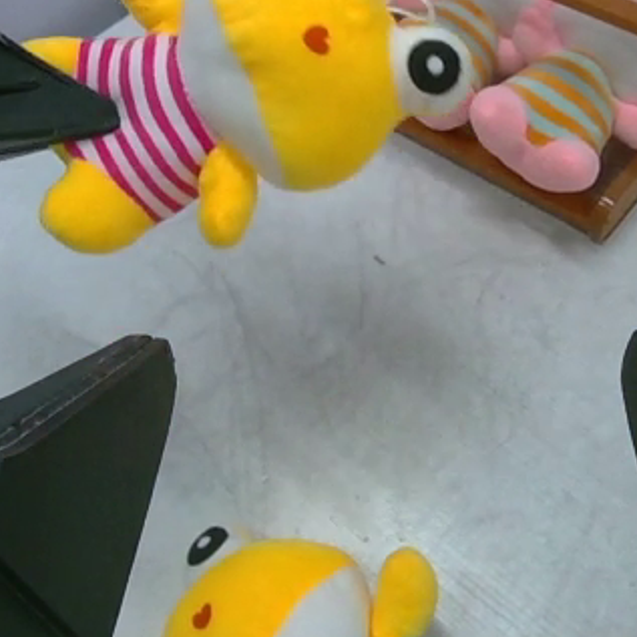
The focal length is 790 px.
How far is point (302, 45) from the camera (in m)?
0.310
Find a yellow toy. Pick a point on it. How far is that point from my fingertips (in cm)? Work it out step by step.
Where the fingertips would meet: at (382, 342), depth ≈ 14.9 cm
Yellow toy: at (288, 75), depth ≈ 31.2 cm
Ahead = object depth - fingertip depth = 31.2 - 14.9 = 16.3 cm
Right of the fingertips ≈ -4.0 cm
Down from the fingertips ≈ -8.5 cm
Distance = √(ahead² + right² + down²) = √(16.3² + (-4.0)² + (-8.5)²) = 18.8 cm
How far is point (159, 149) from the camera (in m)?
0.346
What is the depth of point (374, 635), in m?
0.358
